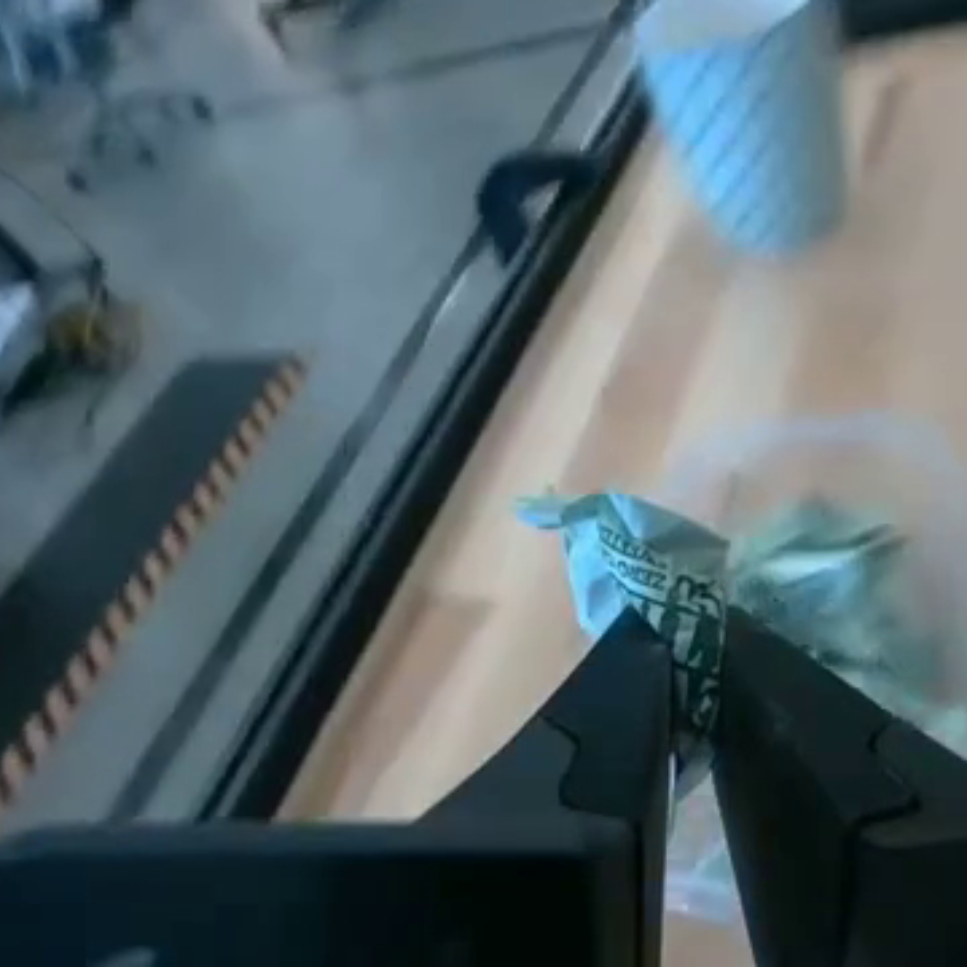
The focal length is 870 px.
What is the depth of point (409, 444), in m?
0.39
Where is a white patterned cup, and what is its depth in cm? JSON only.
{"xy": [737, 55], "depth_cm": 33.2}
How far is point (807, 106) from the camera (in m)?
0.35
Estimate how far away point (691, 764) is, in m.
0.10
